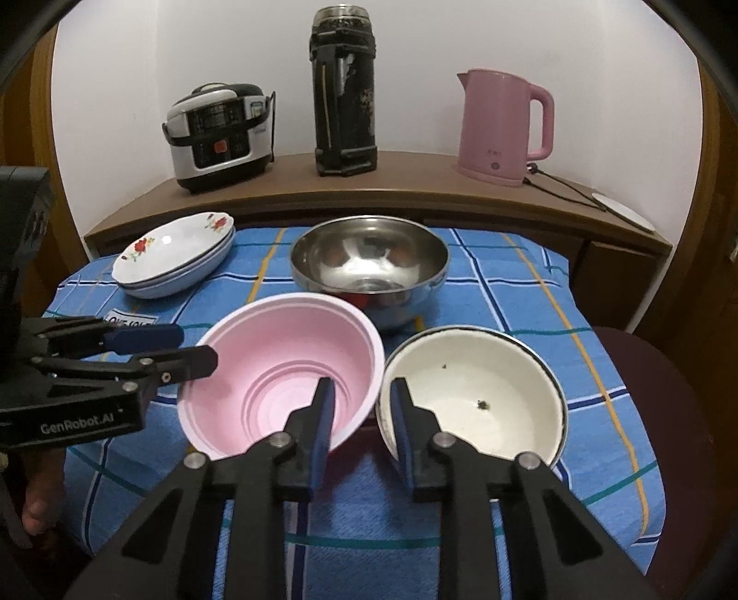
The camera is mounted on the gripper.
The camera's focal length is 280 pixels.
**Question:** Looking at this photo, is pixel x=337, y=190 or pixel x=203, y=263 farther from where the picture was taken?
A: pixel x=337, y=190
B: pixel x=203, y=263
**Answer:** A

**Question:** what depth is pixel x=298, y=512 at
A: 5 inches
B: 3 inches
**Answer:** A

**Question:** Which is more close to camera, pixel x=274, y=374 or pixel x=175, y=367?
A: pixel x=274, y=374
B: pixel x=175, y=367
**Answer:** B

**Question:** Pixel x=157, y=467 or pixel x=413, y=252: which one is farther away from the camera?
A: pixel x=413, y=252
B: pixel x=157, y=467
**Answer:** A

